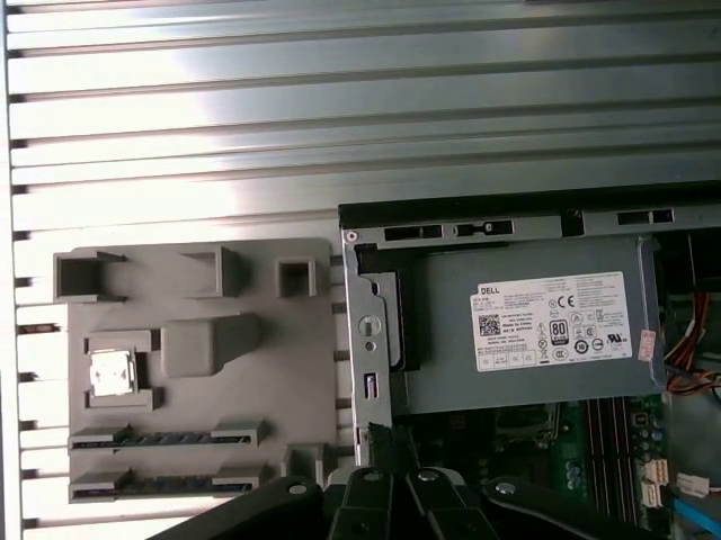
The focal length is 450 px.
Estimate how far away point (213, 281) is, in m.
0.368
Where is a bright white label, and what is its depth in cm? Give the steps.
Position in the image: (552, 321)
Endpoints: (474, 328), (626, 314)
Size in pixels = sqrt((626 - 474)**2 + (328 - 314)**2) = 153 px
True size ~ 7.7 cm
Distance = focal length * true size / size in pixels = 450 * 7.7 / 153 = 22.6 cm
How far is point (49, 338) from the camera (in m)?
0.371
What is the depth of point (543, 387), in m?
0.216
